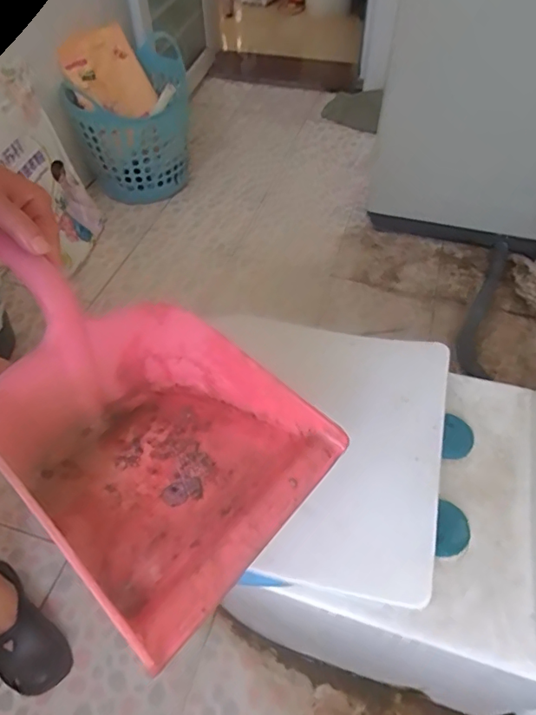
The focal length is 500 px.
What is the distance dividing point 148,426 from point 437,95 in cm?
132.4

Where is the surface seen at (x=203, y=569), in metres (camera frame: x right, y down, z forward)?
(-0.046, 0.150, 0.356)

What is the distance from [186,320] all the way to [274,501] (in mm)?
184

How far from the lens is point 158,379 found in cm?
50.8

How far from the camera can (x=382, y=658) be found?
2.533 feet

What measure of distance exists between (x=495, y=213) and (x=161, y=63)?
3.809 ft

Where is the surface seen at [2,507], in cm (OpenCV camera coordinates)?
(-55.2, 31.1, 104.7)

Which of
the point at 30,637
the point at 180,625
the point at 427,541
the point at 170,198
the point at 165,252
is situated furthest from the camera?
the point at 170,198

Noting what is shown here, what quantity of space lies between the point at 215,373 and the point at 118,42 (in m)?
1.529

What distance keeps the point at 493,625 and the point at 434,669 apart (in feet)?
0.899

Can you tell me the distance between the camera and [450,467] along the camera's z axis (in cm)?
65.5

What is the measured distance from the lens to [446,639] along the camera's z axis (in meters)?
0.529

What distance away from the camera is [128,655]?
2.830 ft

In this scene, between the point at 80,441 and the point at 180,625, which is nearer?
the point at 180,625

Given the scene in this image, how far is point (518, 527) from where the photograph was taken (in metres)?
0.604

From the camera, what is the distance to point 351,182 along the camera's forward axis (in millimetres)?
1773

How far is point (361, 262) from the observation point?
155.1 centimetres

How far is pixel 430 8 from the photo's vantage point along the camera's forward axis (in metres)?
1.287

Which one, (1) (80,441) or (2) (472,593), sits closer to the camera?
(1) (80,441)

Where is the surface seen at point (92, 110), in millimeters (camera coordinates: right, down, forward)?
(-520, -730, 1492)

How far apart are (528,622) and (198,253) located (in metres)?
1.300

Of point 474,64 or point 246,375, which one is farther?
point 474,64

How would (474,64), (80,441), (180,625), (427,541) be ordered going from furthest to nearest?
1. (474,64)
2. (427,541)
3. (80,441)
4. (180,625)
